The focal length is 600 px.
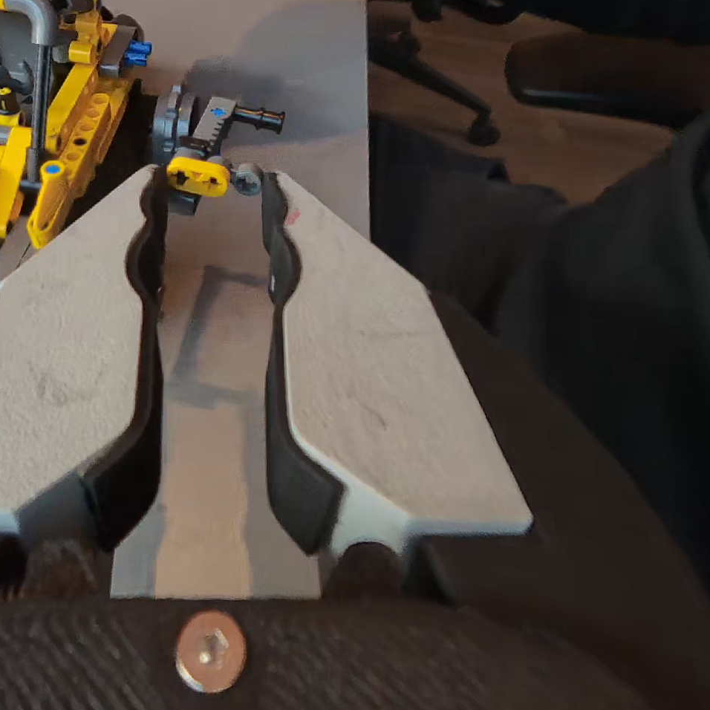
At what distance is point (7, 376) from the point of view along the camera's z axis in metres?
0.074

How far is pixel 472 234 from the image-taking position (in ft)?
1.255

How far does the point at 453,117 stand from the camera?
4.702ft

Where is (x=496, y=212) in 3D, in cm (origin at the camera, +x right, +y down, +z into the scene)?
(8.6, -9.5, 39.8)

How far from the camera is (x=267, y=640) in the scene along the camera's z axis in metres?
0.056

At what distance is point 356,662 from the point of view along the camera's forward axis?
5.7cm

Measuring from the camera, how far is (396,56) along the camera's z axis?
1245 millimetres

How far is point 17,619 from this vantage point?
52 millimetres

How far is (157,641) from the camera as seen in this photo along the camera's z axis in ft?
0.177

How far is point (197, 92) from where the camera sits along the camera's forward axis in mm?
281
